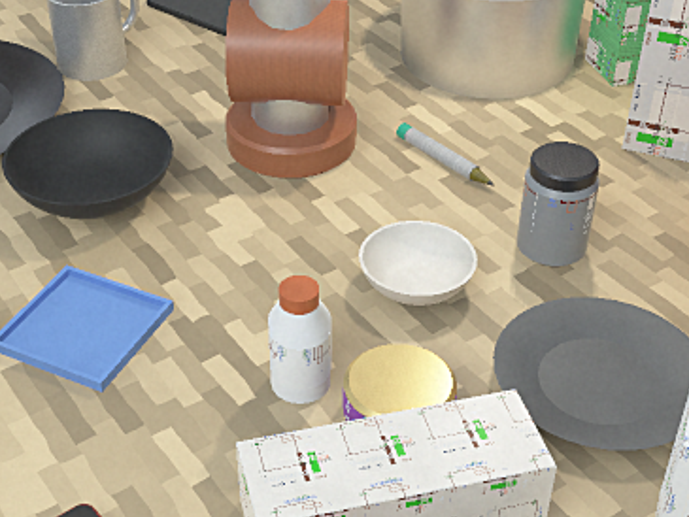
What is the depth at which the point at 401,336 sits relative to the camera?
3.087 ft

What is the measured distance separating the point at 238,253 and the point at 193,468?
0.817ft

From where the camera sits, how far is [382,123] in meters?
1.188

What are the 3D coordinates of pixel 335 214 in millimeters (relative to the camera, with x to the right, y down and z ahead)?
(-9, -41, 1068)

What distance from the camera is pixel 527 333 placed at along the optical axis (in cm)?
92.7

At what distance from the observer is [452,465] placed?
2.478 feet

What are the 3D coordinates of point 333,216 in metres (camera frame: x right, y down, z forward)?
(-0.011, -0.040, 1.066)

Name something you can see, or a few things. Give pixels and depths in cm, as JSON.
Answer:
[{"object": "box", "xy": [393, 483], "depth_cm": 74.2}, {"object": "bowl", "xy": [87, 163], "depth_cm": 111.9}, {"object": "plate", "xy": [599, 372], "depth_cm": 90.6}]

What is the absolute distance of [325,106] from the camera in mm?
1114

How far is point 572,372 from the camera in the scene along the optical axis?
90.6cm

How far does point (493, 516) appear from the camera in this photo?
2.538ft

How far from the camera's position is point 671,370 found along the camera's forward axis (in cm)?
90.2
